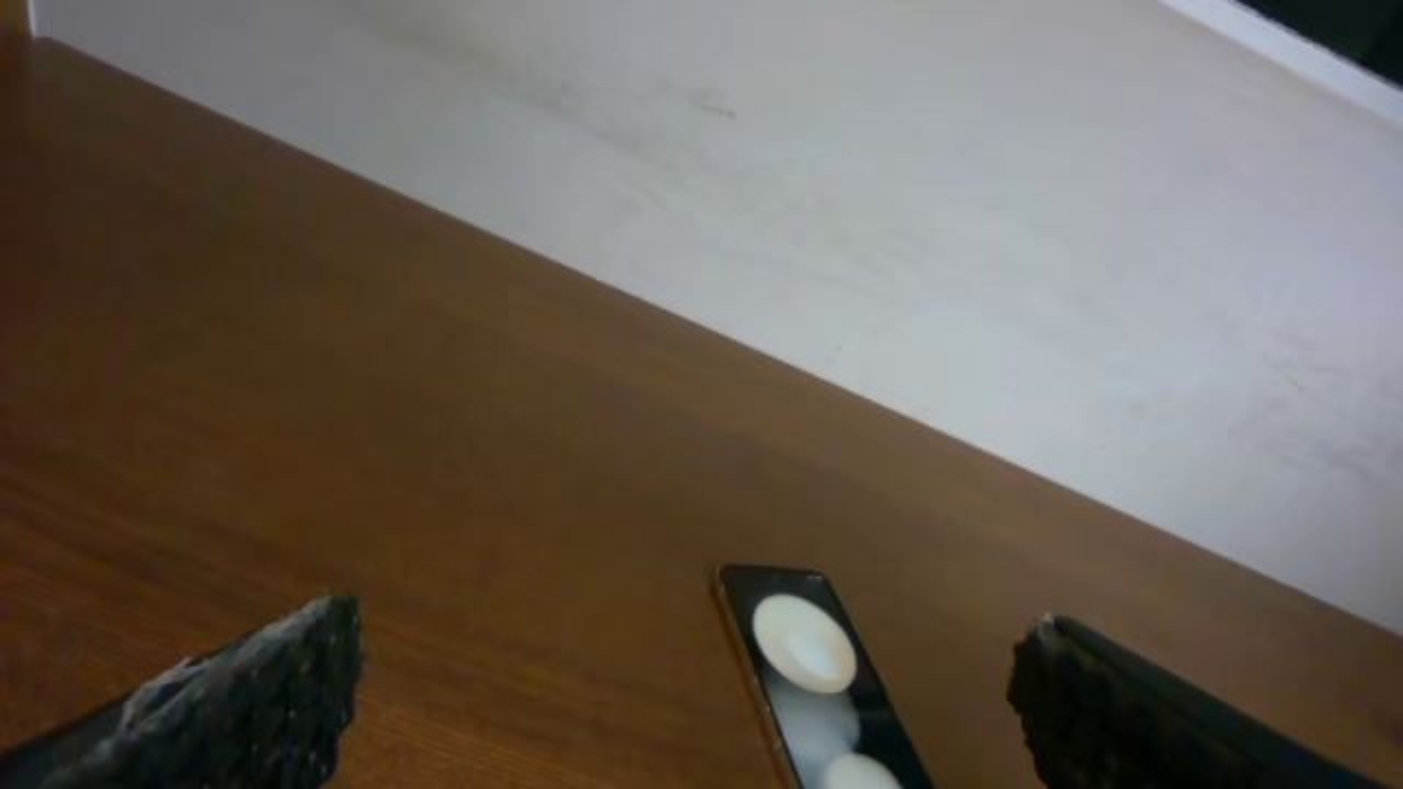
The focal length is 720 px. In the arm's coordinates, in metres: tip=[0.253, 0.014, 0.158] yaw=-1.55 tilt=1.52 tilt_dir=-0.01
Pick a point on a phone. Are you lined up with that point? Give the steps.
Phone: pixel (840, 744)
Going straight down, the gripper lands: below the picture
Gap right in the picture ~ 0.136 m
Gap up in the picture ~ 0.126 m
Picture right, in the arm's axes = (cos(yaw), sin(yaw)) = (cos(-1.55), sin(-1.55)) = (0.021, -1.000)
Picture up, in the arm's axes = (-sin(yaw), cos(yaw)) = (1.000, 0.021)
Move = gap right * picture right + gap up * picture up = 0.136 * (0.021, -1.000) + 0.126 * (1.000, 0.021) = (0.129, -0.133) m
Goal = tip + move = (0.253, 0.014) + (0.129, -0.133) = (0.382, -0.119) m
Distance to move = sqrt(0.129**2 + (-0.133)**2) = 0.185 m
Lined up (within 0.02 m)? 0.185 >= 0.02, so no
